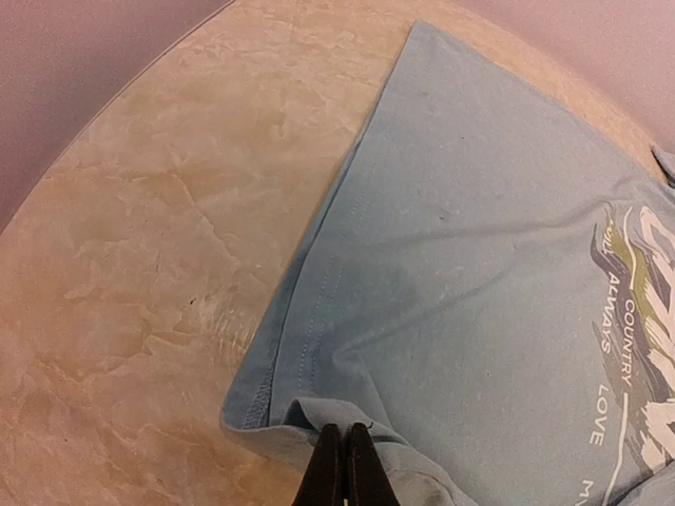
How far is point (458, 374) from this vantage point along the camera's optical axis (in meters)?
0.194

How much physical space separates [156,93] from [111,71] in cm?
7.1

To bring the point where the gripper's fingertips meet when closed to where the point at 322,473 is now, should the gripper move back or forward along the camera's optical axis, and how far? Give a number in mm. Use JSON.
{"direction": "back", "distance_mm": 26}

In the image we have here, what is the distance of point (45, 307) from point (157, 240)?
7.6cm

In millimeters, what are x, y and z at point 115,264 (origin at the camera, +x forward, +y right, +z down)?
(177, -120, 6)

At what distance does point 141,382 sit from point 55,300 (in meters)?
0.068

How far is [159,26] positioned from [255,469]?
358 millimetres

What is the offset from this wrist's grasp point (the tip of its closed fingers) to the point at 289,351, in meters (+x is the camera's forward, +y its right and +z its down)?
(0.086, -0.025, -0.002)

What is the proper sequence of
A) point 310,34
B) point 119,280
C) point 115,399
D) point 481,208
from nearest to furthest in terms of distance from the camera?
point 115,399 → point 119,280 → point 481,208 → point 310,34

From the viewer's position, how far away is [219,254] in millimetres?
193

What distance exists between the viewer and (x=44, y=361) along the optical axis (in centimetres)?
14.7

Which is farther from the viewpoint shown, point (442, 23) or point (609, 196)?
point (442, 23)

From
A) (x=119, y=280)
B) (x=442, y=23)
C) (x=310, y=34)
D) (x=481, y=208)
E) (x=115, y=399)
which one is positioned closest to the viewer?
(x=115, y=399)

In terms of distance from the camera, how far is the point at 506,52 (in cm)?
35.8

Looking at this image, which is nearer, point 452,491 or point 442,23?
point 452,491

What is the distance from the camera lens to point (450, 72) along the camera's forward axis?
30.6cm

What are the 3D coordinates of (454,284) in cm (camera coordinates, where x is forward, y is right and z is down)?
(21.6, 6.9, 1.8)

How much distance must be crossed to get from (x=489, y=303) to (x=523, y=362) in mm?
44

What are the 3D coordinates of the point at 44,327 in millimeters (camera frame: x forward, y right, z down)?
(153, -157, 39)

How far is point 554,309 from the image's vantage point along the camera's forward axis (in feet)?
0.740

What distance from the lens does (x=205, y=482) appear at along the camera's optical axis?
145 mm

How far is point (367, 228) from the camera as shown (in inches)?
8.60

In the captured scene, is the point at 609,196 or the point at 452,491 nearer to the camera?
the point at 452,491

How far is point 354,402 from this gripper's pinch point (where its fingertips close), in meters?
0.084

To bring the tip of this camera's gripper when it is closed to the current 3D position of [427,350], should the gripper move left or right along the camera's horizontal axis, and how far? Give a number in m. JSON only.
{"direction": "right", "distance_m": 0.048}

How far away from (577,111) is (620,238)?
0.167m

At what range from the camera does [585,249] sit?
256 millimetres
